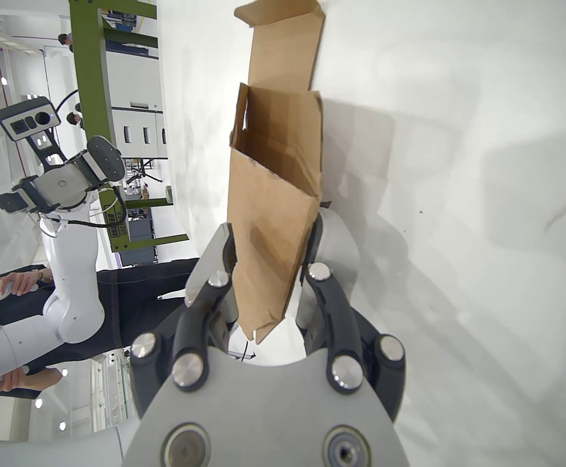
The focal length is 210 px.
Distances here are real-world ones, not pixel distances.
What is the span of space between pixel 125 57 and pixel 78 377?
17.668 ft

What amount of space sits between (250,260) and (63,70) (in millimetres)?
7193

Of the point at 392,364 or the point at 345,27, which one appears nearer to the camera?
the point at 392,364

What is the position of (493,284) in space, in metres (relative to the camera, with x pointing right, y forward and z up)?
(0.078, 0.071, -0.022)

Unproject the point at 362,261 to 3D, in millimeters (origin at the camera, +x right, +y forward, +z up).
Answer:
(47, 119, -21)

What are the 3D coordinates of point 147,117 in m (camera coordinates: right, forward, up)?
(-0.958, 1.495, 0.771)

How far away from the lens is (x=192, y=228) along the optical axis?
0.48 meters

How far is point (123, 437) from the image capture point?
280 mm

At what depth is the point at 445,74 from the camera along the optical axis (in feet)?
0.23

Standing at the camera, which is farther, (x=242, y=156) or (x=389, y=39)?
(x=242, y=156)

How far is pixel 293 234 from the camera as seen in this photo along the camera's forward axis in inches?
3.72

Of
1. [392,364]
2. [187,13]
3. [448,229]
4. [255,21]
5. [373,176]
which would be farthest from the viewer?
[187,13]

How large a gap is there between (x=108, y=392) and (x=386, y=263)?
5852mm

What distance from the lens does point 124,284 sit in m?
0.83

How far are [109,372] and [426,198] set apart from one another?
603.1 centimetres

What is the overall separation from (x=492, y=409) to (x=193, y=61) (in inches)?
16.63

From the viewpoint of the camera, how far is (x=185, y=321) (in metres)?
0.07

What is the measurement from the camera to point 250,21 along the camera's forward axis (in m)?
0.15

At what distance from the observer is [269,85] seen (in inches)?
6.04

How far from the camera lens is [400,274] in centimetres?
10.1

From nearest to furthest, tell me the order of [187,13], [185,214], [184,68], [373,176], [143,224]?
1. [373,176]
2. [187,13]
3. [184,68]
4. [185,214]
5. [143,224]

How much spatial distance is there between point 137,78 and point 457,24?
1.90 meters
